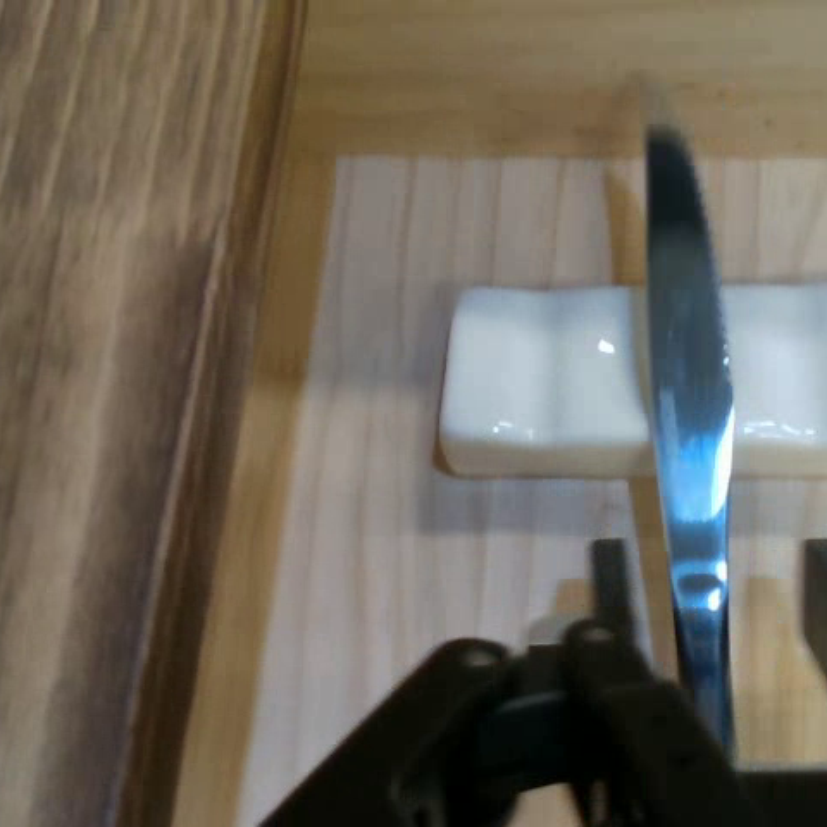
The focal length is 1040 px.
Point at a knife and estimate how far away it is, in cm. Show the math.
Location: (691, 383)
Endpoints: (653, 436), (730, 433)
Span in the image = sqrt((730 - 653)^2 + (436 - 433)^2) = 77 px
Physical span: about 1.6 cm
Depth = focal length * physical span / span in the image = 1040 * 1.6 / 77 = 21.6 cm
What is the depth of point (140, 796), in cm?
13.2
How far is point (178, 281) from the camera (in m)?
0.151
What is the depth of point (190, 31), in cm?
16.7
